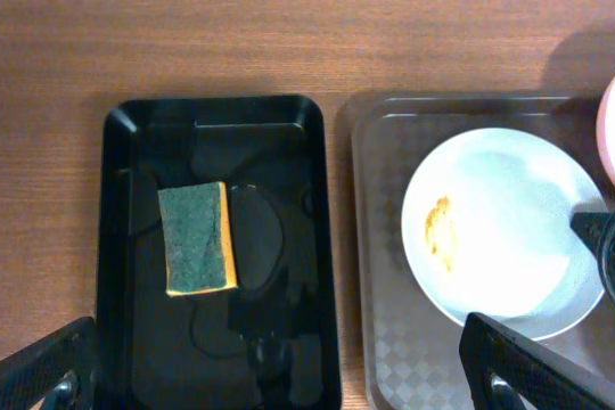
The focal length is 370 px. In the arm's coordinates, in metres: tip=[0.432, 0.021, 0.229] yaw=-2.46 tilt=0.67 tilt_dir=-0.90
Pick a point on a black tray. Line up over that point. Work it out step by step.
Black tray: pixel (134, 125)
Where the gripper would land: (278, 301)
Gap right in the picture ~ -0.136 m
Gap up in the picture ~ 0.158 m
Picture right, in the arm's axes = (cos(yaw), sin(yaw)) = (cos(-2.46), sin(-2.46)) = (-0.777, -0.630)
Picture up, in the arm's axes = (-sin(yaw), cos(yaw)) = (0.630, -0.777)
Move = gap right * picture right + gap up * picture up = -0.136 * (-0.777, -0.630) + 0.158 * (0.630, -0.777) = (0.205, -0.037) m
New position = tip + move = (0.432, 0.021) + (0.205, -0.037) = (0.637, -0.016) m
Length of the move = sqrt(0.205**2 + (-0.037)**2) = 0.208 m
Lined up before moving (within 0.02 m)? 0.208 >= 0.02, so no
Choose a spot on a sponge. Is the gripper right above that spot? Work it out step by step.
Sponge: pixel (199, 238)
Where the gripper would land: (278, 301)
Gap right in the picture ~ -0.066 m
Gap up in the picture ~ 0.051 m
Picture right, in the arm's axes = (cos(yaw), sin(yaw)) = (cos(-2.46), sin(-2.46)) = (-0.777, -0.630)
Picture up, in the arm's axes = (-sin(yaw), cos(yaw)) = (0.630, -0.777)
Move = gap right * picture right + gap up * picture up = -0.066 * (-0.777, -0.630) + 0.051 * (0.630, -0.777) = (0.083, 0.002) m
New position = tip + move = (0.432, 0.021) + (0.083, 0.002) = (0.515, 0.023) m
Length of the move = sqrt(0.083**2 + 0.002**2) = 0.083 m
Lined up (within 0.02 m)? 0.083 >= 0.02, so no
